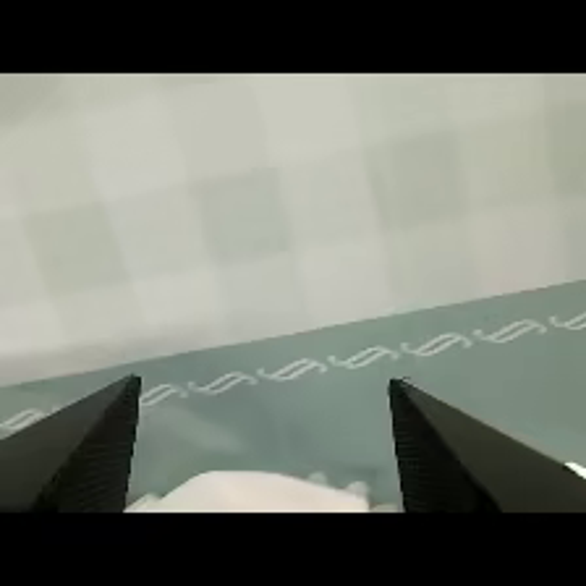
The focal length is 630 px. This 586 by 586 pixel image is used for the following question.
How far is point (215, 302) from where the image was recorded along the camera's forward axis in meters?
0.294

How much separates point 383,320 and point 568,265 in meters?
0.088

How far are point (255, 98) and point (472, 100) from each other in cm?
9.3

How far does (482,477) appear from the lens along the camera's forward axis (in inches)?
3.12

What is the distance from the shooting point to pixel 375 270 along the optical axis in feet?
0.951

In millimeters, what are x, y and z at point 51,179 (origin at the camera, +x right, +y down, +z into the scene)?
(-99, -55, 279)

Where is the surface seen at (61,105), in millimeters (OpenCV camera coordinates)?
(-91, -85, 270)

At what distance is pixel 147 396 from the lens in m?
0.308

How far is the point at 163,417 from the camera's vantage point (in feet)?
1.023

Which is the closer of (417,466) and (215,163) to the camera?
(417,466)

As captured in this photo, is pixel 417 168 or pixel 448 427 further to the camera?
pixel 417 168

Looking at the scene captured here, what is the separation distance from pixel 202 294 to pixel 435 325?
0.363ft

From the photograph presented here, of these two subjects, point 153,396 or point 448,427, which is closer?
point 448,427

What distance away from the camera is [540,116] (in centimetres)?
27.0

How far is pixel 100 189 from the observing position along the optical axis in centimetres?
28.0

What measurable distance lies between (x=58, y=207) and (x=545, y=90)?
0.716 ft

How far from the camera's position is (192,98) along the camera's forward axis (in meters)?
0.269

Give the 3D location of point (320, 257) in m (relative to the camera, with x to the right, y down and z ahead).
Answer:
(0.022, -0.021, 0.288)

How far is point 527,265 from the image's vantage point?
289mm

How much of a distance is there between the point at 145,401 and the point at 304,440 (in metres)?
0.081

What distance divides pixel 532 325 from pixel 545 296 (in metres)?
0.015
